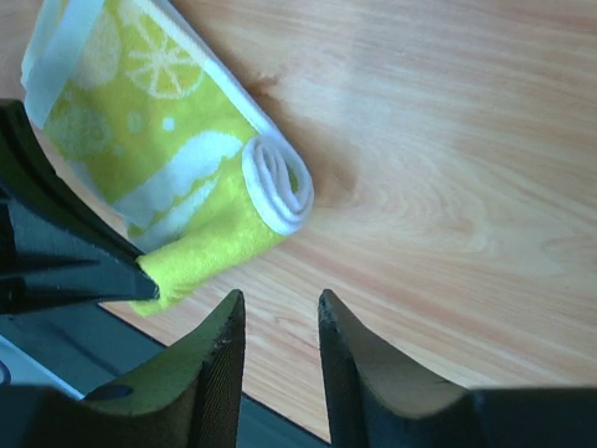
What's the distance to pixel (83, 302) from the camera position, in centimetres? 24.7
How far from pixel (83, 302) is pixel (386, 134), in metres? 0.174
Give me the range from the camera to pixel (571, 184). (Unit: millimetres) 175
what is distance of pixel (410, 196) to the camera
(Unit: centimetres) 20.9
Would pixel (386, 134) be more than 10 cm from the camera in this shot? Yes.
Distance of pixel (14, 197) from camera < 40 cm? Yes.
